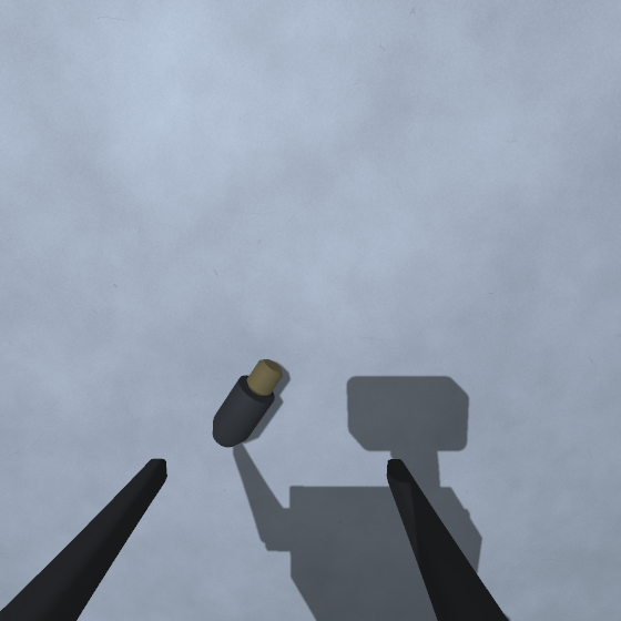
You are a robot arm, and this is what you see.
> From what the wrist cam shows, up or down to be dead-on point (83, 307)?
Up
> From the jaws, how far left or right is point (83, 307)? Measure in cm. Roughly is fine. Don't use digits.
Ten centimetres to the left
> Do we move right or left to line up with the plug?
Left
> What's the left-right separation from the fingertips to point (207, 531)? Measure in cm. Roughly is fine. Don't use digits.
Five centimetres to the left
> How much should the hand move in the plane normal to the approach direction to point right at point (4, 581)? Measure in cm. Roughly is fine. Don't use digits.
Seventeen centimetres to the left, twelve centimetres down
